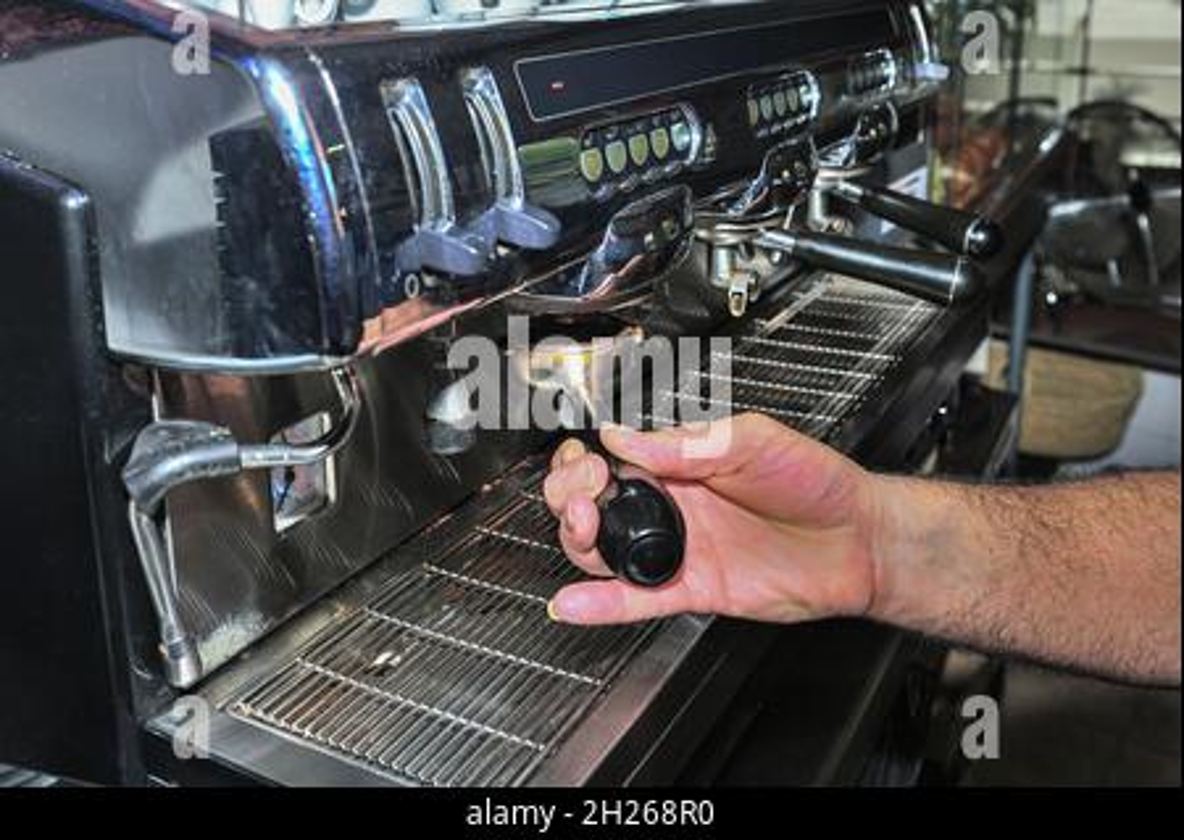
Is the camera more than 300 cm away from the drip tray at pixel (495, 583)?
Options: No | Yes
No
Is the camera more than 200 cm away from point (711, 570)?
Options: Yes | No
No
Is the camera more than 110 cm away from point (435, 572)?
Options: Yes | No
Yes
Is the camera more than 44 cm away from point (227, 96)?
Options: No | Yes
Yes
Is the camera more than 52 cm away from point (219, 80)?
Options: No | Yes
Yes
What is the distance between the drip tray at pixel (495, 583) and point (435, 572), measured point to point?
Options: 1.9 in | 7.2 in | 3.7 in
1.9 in
